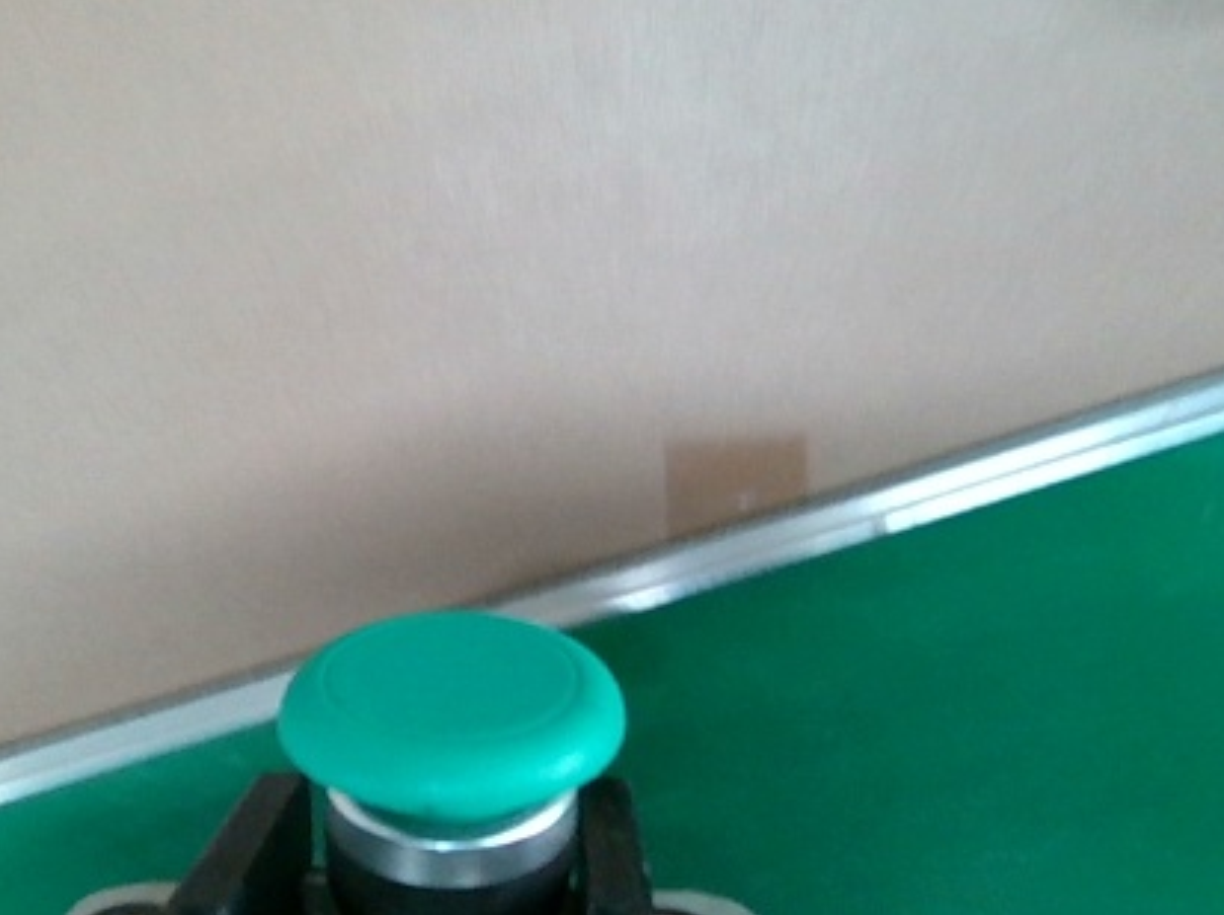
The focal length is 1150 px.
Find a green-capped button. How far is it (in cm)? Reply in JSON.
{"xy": [443, 718], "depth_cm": 13.0}
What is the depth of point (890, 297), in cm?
23.4
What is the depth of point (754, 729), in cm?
17.4
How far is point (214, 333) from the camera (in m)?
0.250
